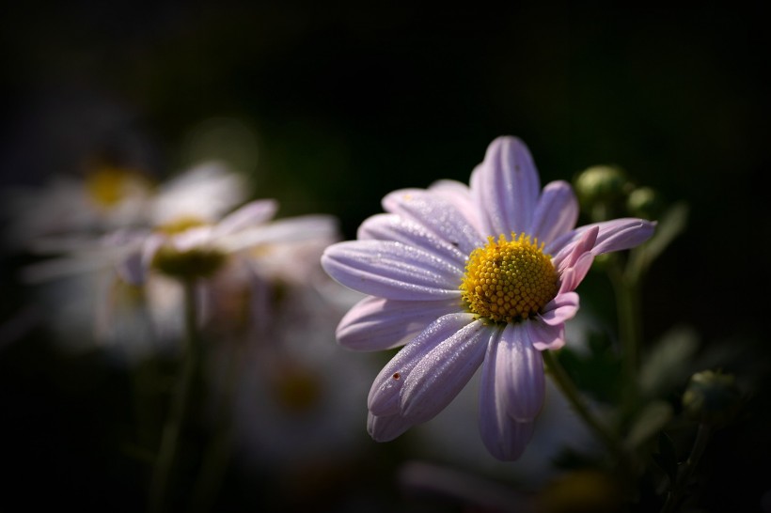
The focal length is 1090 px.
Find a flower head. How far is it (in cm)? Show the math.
Pixel: (471, 292)
Edges: (372, 436), (553, 182)
Size in pixels = √((553 - 372)² + (436 - 182)²) = 312 px
True size ≈ 4.7 cm
Distance = focal length · true size / size in pixels = 1090 · 4.7 / 312 = 16.4 cm
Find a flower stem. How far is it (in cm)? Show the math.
Pixel: (628, 333)
Edges: (626, 269), (632, 411)
Size in pixels = √((632 - 626)² + (411 - 269)²) = 142 px
True size ≈ 2.5 cm
Distance = focal length · true size / size in pixels = 1090 · 2.5 / 142 = 19.2 cm
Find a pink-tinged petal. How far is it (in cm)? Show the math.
Pixel: (391, 271)
Edges: (322, 257), (459, 282)
Size in pixels = √((459 - 322)² + (282 - 257)²) = 139 px
True size ≈ 2.1 cm
Distance = focal length · true size / size in pixels = 1090 · 2.1 / 139 = 16.5 cm
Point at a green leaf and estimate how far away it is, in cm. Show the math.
Pixel: (659, 239)
Edges: (631, 273), (686, 204)
Size in pixels = √((686 - 631)² + (273 - 204)²) = 88 px
True size ≈ 1.6 cm
Distance = focal length · true size / size in pixels = 1090 · 1.6 / 88 = 19.8 cm
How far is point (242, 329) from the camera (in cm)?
22.0
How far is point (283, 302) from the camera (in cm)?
22.7
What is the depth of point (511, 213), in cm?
17.1
